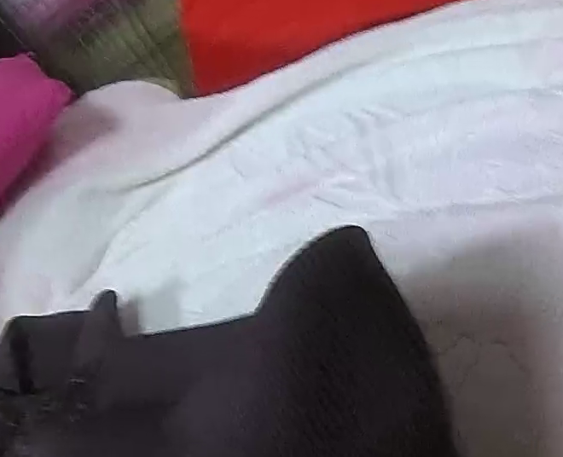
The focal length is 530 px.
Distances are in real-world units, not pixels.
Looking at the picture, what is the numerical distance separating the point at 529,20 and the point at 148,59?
2.252 feet

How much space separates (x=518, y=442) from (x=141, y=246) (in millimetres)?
298

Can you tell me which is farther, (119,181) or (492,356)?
(119,181)

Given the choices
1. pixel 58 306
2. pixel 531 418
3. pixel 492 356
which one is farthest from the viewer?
pixel 58 306

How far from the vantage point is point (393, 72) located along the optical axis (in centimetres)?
33.2

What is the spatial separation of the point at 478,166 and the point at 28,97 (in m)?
0.34

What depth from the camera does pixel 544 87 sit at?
0.809ft

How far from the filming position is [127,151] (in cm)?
44.3

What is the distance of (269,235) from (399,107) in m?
0.11

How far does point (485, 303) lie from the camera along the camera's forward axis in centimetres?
17.6

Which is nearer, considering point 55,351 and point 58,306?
point 55,351

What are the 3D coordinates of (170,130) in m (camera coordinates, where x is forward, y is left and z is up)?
(0.452, 0.099, 0.089)

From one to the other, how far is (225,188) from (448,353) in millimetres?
214

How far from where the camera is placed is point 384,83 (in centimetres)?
32.8

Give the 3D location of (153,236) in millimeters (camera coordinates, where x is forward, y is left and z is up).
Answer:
(370, 92, -2)

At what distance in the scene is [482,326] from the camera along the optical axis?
0.17 meters

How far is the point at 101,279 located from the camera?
38.8 centimetres

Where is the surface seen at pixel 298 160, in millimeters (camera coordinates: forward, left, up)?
(315, -9, 41)

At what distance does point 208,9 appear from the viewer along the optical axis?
0.53 m

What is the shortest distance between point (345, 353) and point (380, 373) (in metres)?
0.01

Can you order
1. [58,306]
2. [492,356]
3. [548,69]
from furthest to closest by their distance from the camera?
[58,306] → [548,69] → [492,356]

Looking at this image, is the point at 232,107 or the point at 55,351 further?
the point at 232,107

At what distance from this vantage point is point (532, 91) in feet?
0.81
